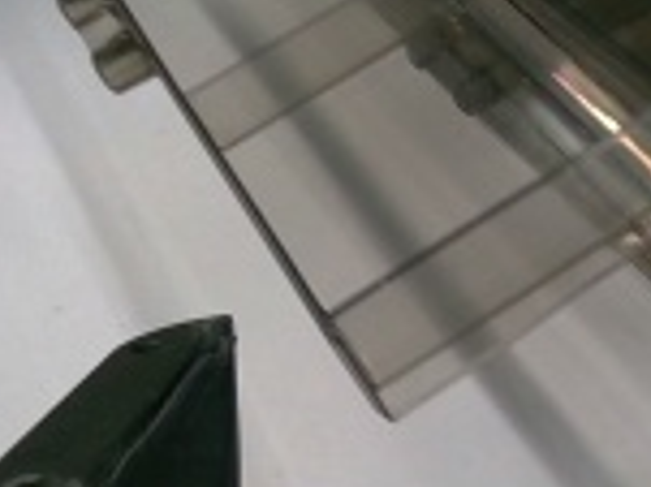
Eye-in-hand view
Estimate the camera's range to the point at (222, 484). Report lengths in cm. Round it. 9 cm
Taking depth into account, what's the distance between the point at (153, 114) and the point at (338, 178), in cm? Round it. 8 cm
From where this photo was taken, how far away is the point at (230, 101), in cm? Round it. 32 cm
